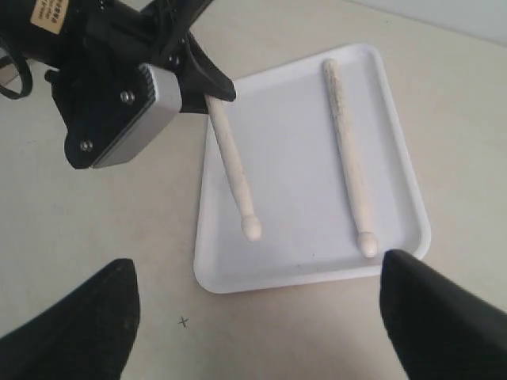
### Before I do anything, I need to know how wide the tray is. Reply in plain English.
Edge to edge, the tray spans 20.2 cm.

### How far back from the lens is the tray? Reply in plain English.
From where the picture was taken, the tray is about 33.1 cm away.

